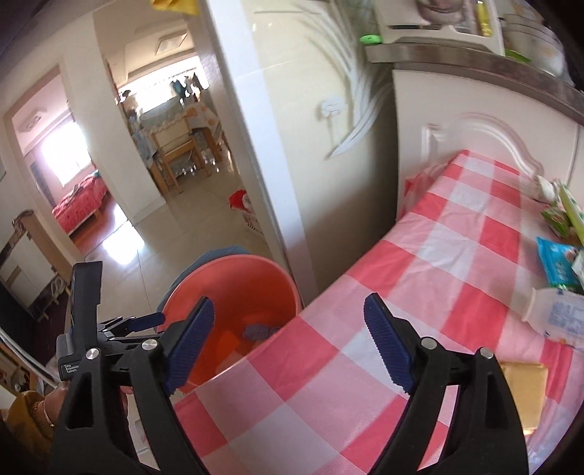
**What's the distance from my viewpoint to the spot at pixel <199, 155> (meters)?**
Roughly 2.120 m from the viewpoint.

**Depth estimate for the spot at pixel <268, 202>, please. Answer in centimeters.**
It's about 37.6 cm away.

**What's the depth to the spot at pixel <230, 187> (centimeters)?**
182.0 cm from the camera.

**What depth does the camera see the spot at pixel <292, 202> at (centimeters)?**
About 39.5 cm from the camera.

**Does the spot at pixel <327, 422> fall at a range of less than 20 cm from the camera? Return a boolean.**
True

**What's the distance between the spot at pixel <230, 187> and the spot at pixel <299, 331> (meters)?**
Best guess: 1.797 m.

